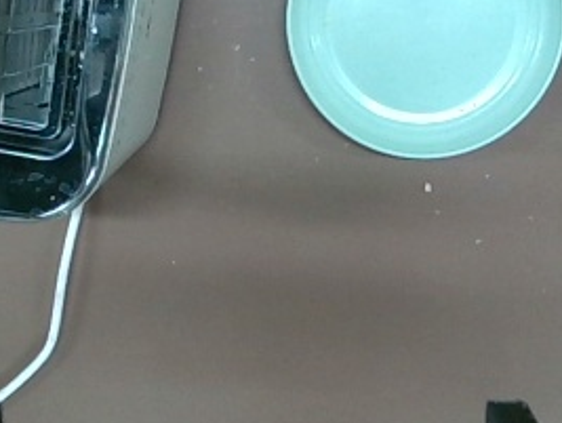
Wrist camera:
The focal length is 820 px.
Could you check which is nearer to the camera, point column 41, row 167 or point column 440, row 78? point column 41, row 167
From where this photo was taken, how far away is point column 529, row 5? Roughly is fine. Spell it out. fifty-seven centimetres
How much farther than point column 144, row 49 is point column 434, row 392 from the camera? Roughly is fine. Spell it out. nineteen centimetres
